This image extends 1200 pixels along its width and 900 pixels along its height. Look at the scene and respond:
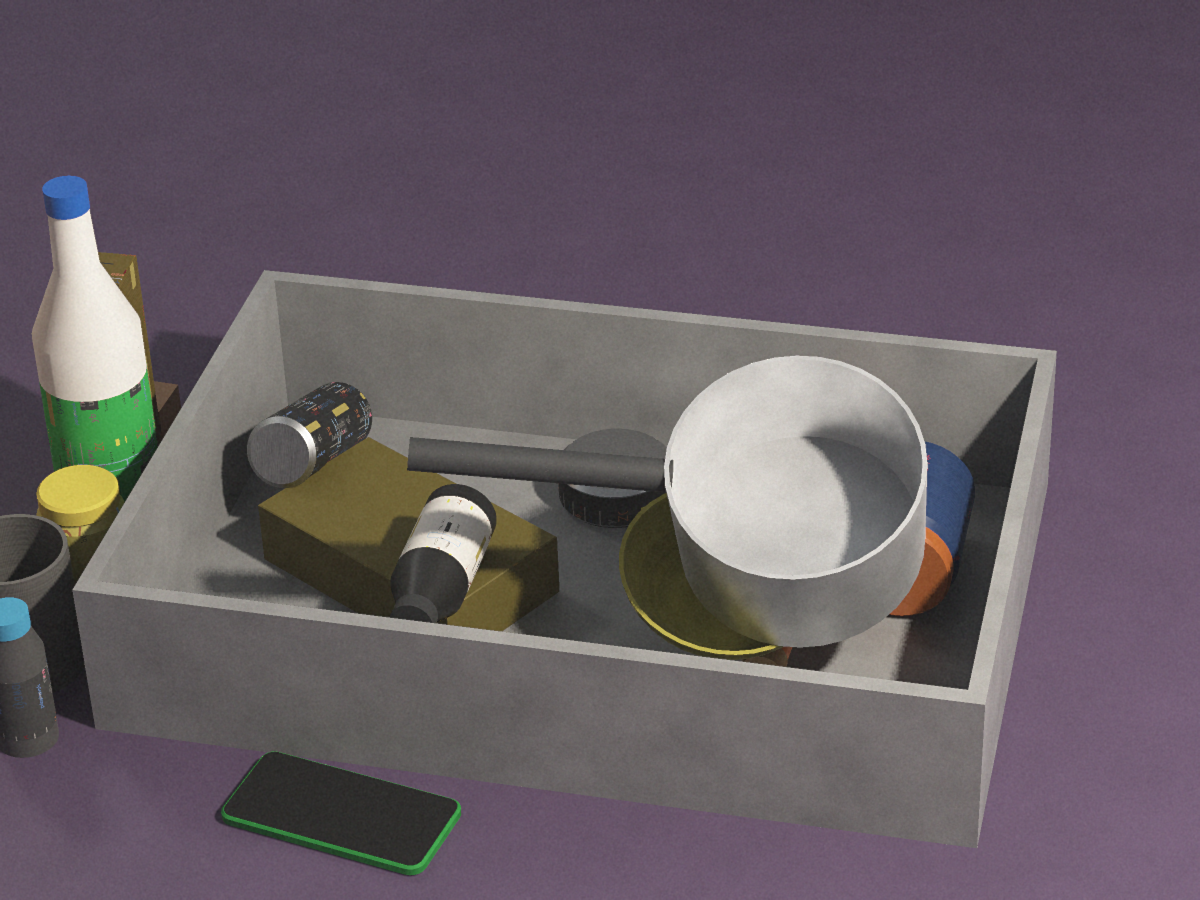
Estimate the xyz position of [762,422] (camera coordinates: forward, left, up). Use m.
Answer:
(2.075, -0.110, 0.019)

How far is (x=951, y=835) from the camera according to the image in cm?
195.4

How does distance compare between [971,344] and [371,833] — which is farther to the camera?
[971,344]

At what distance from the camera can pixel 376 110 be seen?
9.074ft

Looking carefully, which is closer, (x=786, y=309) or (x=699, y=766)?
(x=699, y=766)

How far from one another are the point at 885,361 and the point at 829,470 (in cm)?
17.6

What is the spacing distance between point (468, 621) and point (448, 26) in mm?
943

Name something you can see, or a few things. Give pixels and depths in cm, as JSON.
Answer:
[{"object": "pot", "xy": [766, 495], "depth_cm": 207.2}, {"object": "bottle", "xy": [442, 554], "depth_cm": 205.0}]

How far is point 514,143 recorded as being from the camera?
270.9cm

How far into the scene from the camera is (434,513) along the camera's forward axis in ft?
6.856

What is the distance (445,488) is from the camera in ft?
6.941

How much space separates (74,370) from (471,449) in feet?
1.041

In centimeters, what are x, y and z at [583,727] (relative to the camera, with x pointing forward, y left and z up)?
(197.4, 1.1, -17.9)

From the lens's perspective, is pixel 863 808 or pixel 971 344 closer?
pixel 863 808

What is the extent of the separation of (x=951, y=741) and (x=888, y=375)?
40.1cm

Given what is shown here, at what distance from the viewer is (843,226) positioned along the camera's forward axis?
2.578m

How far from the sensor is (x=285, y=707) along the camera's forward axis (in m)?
2.025

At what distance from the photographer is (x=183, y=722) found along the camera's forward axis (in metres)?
2.054
